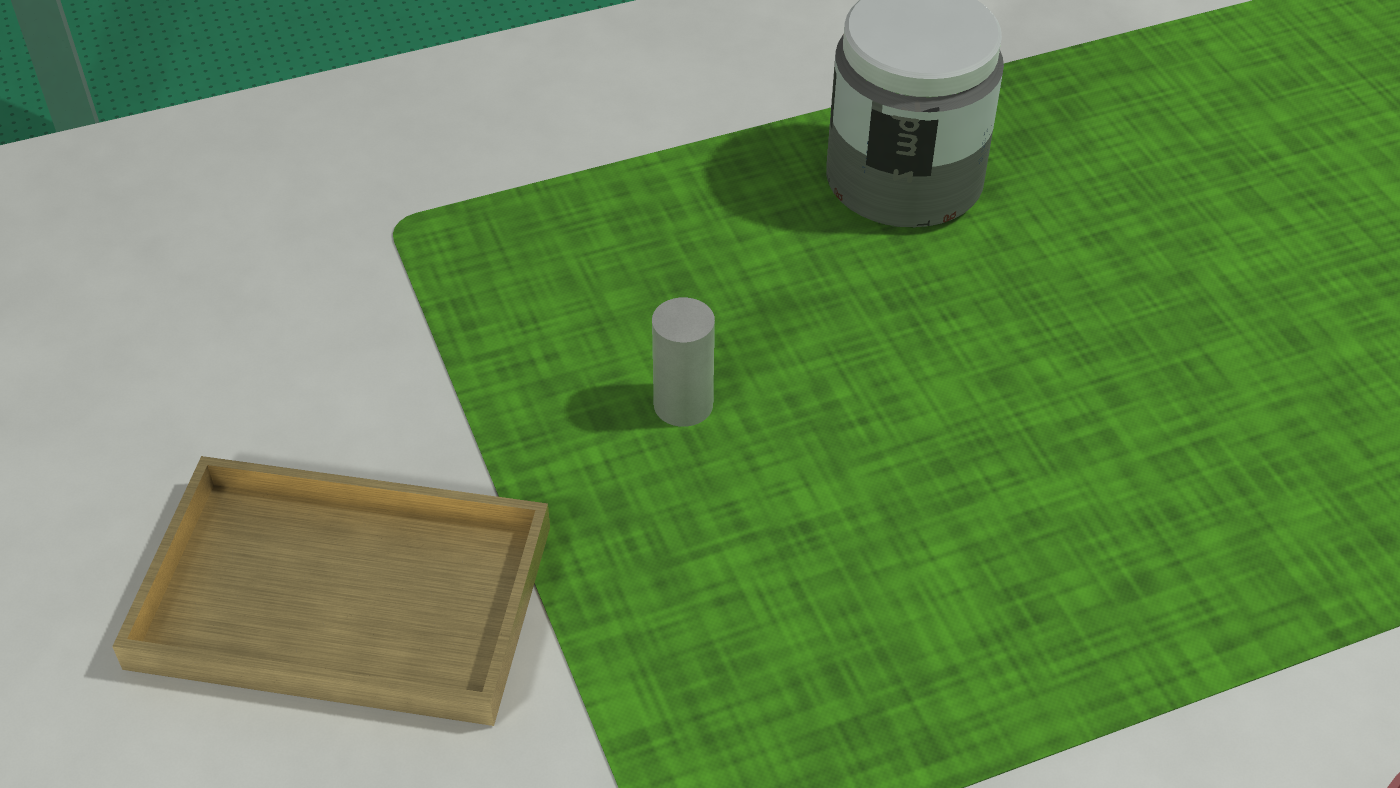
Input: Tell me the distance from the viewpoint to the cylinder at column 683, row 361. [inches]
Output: It's roughly 31.7 inches from the lens.
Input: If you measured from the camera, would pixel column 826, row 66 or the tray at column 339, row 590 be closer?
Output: Going with the tray at column 339, row 590.
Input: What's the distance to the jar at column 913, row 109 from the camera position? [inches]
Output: 34.2 inches or so.
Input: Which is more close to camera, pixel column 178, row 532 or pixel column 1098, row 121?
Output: Going with pixel column 178, row 532.
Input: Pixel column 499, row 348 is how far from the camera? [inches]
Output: 34.4 inches, roughly.
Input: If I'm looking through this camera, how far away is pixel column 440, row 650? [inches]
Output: Close to 29.5 inches.
